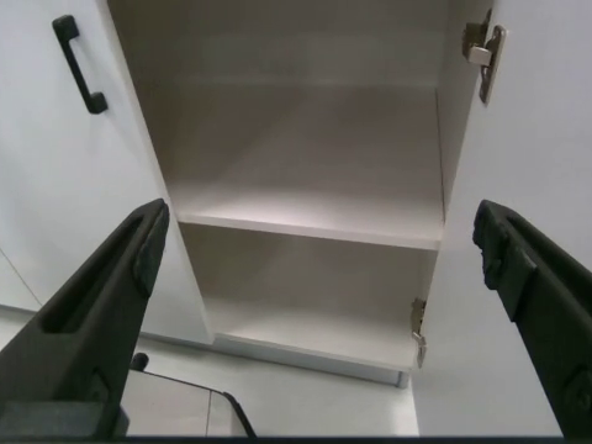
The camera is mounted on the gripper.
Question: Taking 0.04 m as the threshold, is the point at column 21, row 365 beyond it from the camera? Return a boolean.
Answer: true

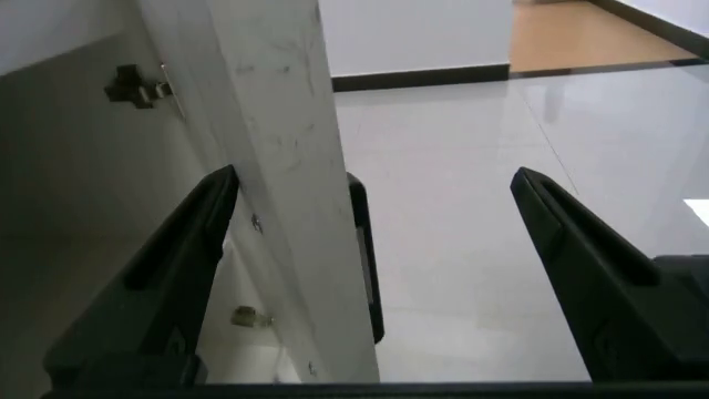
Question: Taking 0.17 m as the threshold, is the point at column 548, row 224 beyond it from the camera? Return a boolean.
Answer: false

